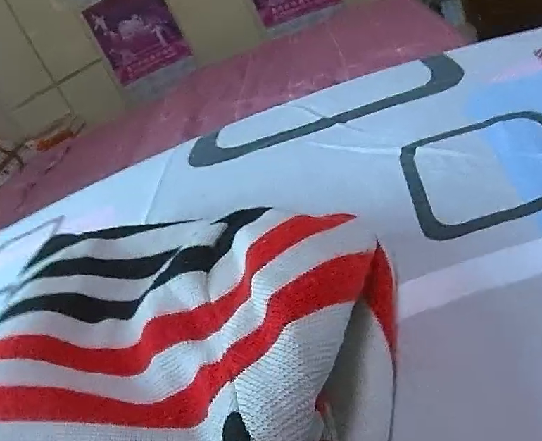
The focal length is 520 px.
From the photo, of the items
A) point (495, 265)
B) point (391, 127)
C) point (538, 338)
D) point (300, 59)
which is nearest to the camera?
point (538, 338)

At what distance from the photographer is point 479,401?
0.551ft

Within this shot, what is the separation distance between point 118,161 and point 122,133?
29.8 cm

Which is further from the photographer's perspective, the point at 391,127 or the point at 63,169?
the point at 63,169

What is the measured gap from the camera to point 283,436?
0.122 metres

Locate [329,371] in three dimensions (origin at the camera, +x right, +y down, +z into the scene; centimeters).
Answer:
(1.6, 4.2, 14.2)

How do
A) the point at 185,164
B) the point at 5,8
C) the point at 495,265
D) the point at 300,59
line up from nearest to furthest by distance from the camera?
the point at 495,265, the point at 185,164, the point at 300,59, the point at 5,8

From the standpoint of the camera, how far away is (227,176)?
1.348 feet

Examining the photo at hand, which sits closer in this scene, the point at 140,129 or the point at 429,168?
the point at 429,168

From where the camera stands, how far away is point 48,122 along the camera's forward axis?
98.51 inches

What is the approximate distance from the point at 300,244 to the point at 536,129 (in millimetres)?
208

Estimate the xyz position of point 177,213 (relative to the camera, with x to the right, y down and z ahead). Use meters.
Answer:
(-0.070, -0.006, 0.392)

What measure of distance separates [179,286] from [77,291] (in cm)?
6.1

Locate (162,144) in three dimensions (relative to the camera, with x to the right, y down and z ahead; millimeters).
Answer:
(-277, -205, 1342)

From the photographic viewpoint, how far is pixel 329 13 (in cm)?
230.7

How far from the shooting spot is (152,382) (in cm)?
17.4

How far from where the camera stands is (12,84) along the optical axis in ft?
7.814

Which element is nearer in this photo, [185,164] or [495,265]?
[495,265]

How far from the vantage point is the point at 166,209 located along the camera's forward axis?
406 mm

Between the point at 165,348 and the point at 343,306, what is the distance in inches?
2.76

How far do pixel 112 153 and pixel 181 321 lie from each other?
1.473 metres

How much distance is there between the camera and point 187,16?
229.7 cm

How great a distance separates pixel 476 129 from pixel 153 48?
227.6cm
